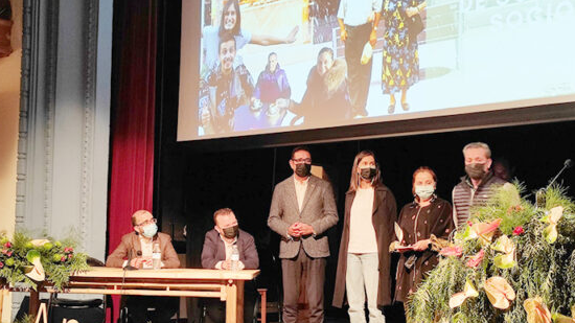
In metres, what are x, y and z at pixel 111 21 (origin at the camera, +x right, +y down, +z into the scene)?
(-1.40, -1.11, 6.89)

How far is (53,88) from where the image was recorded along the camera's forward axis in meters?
6.56

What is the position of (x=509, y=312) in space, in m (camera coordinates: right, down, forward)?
(0.72, 0.49, 2.81)

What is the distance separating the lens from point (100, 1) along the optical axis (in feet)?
22.1

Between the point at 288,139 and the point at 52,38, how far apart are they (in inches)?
77.1

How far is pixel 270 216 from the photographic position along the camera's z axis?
588cm

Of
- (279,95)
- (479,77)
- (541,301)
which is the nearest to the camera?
(541,301)

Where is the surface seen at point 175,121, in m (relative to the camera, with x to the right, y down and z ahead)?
(-0.96, -0.34, 7.43)

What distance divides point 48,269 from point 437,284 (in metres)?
2.22

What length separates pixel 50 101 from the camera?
21.5 feet

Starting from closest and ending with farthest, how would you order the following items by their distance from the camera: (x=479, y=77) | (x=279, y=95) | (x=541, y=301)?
(x=541, y=301), (x=479, y=77), (x=279, y=95)

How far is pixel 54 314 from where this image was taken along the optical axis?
18.4 ft

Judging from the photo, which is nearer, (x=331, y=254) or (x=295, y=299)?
(x=295, y=299)

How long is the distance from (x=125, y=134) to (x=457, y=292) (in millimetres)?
4616

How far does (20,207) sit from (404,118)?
9.82ft

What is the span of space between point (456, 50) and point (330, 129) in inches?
45.0

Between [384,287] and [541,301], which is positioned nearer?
[541,301]

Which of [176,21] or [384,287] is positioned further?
[176,21]

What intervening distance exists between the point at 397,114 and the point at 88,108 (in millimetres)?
2453

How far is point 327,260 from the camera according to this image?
7.30 m

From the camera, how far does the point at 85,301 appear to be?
5.81 m

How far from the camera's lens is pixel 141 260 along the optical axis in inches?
208

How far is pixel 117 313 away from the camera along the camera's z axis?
670cm
